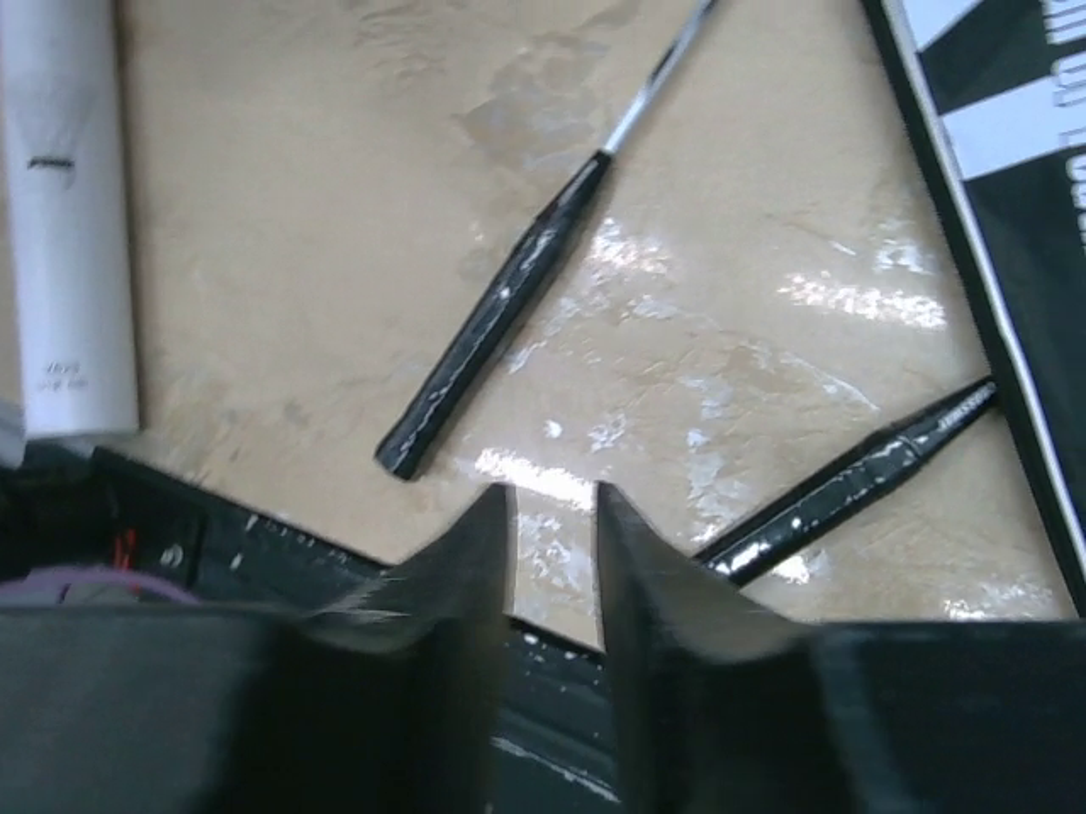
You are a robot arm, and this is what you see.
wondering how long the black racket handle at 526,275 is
20.6cm
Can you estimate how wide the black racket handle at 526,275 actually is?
2.4cm
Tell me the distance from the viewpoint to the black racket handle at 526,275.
34.7cm
